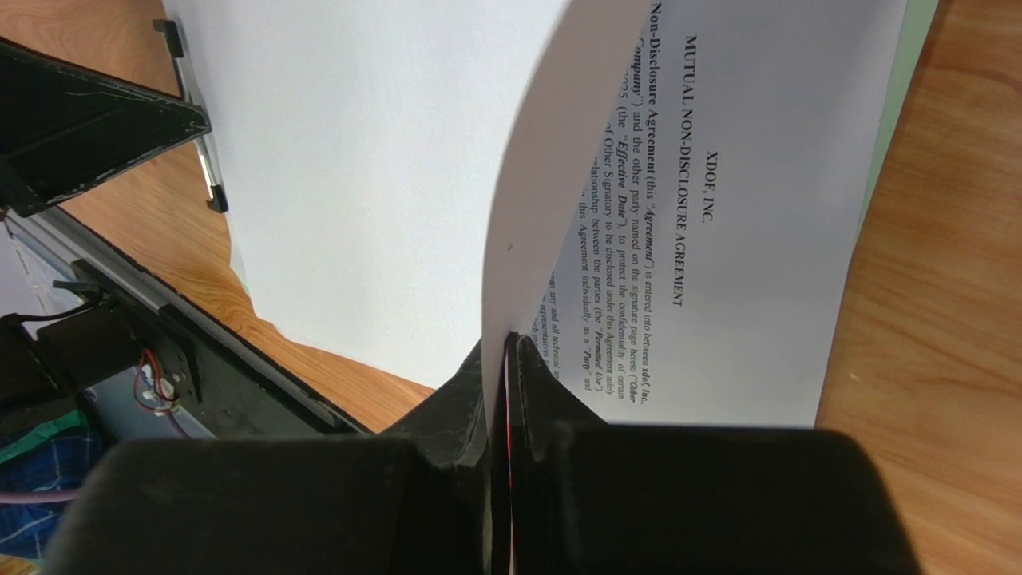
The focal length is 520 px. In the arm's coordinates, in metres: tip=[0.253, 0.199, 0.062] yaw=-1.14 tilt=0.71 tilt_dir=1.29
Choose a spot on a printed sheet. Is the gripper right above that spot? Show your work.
Printed sheet: pixel (743, 216)
Going straight down, the gripper lands at: (570, 289)
Error right in the image ≈ 0.051 m
Error up in the image ≈ 0.035 m
Image right, in the arm's axes = (cos(yaw), sin(yaw)) = (cos(-1.14), sin(-1.14)) = (0.418, -0.909)
Image up, in the arm's axes = (-sin(yaw), cos(yaw)) = (0.909, 0.418)
Move = error right × image right + error up × image up = 0.051 × (0.418, -0.909) + 0.035 × (0.909, 0.418) = (0.053, -0.032) m
New position = tip + move = (0.253, 0.199) + (0.053, -0.032) = (0.306, 0.167) m
Length of the move = √(0.053² + (-0.032)²) = 0.062 m
Lined up (within 0.02 m)? 0.062 ≥ 0.02, so no
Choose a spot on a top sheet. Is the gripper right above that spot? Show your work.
Top sheet: pixel (360, 180)
Going straight down, the gripper lands at: (570, 289)
Error right in the image ≈ -0.104 m
Error up in the image ≈ 0.026 m
Image right, in the arm's axes = (cos(yaw), sin(yaw)) = (cos(-1.14), sin(-1.14)) = (0.418, -0.909)
Image up, in the arm's axes = (-sin(yaw), cos(yaw)) = (0.909, 0.418)
Move = error right × image right + error up × image up = -0.104 × (0.418, -0.909) + 0.026 × (0.909, 0.418) = (-0.020, 0.105) m
New position = tip + move = (0.253, 0.199) + (-0.020, 0.105) = (0.233, 0.304) m
Length of the move = √((-0.020)² + 0.105²) = 0.107 m
Lined up (within 0.02 m)? 0.107 ≥ 0.02, so no
